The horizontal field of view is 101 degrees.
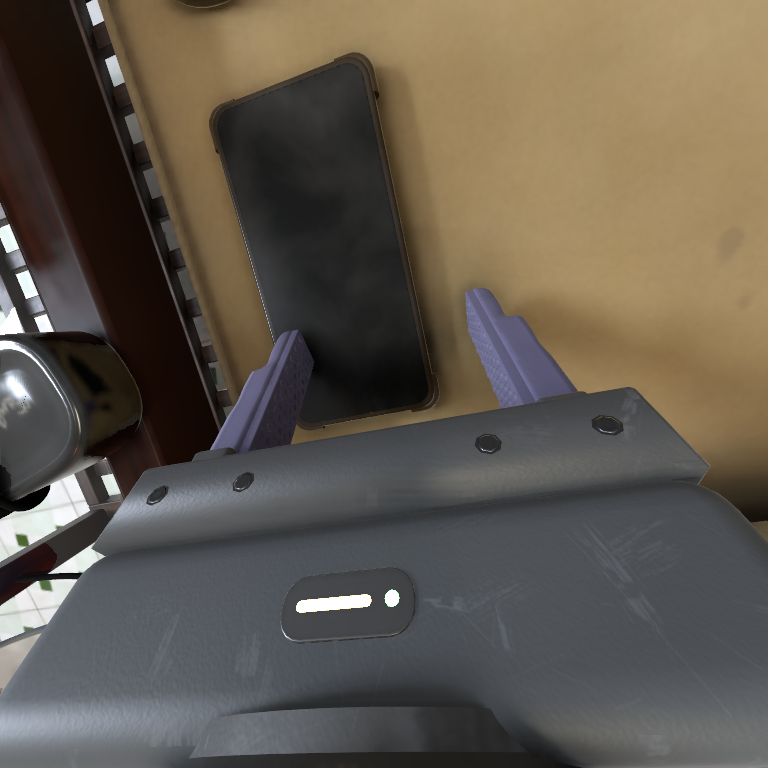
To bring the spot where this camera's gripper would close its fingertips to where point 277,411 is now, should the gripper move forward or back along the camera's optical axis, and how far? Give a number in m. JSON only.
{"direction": "back", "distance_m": 0.038}

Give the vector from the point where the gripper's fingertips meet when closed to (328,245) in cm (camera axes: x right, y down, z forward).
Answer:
(-2.6, -3.9, -0.1)

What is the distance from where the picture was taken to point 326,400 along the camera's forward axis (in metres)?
0.17

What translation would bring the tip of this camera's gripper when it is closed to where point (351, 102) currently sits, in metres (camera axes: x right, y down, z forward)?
(-0.014, -0.095, -0.014)

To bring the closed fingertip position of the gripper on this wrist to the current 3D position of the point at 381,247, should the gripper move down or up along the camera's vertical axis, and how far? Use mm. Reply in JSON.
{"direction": "up", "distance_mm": 37}

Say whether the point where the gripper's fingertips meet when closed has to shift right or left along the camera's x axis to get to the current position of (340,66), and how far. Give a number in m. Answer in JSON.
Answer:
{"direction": "left", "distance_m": 0.018}

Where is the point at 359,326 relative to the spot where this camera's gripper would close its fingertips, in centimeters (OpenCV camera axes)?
(-1.2, -0.2, 0.5)

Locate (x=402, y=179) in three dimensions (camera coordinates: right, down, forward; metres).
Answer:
(0.009, -0.097, 0.150)

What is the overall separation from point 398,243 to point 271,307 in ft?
0.23

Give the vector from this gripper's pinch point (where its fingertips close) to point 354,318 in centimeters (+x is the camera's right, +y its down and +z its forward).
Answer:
(-1.4, -0.6, 0.4)

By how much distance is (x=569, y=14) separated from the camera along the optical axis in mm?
130

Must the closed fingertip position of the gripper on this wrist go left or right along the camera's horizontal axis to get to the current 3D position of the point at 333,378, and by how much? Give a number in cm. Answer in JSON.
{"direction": "left", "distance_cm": 2.6}

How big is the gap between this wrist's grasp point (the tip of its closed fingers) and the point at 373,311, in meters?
0.01

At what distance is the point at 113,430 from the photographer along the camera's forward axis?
0.13 m

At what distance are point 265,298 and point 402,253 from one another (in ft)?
0.23

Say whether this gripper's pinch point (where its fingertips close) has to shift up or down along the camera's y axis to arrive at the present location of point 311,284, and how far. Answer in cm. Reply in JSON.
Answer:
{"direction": "up", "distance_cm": 2.2}

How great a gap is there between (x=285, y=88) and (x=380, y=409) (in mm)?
150

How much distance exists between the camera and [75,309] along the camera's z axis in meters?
0.14

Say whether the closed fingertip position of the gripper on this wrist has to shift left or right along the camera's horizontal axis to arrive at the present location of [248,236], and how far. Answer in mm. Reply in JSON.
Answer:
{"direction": "left", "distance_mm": 66}

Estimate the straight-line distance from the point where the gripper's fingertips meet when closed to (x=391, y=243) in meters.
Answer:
0.04
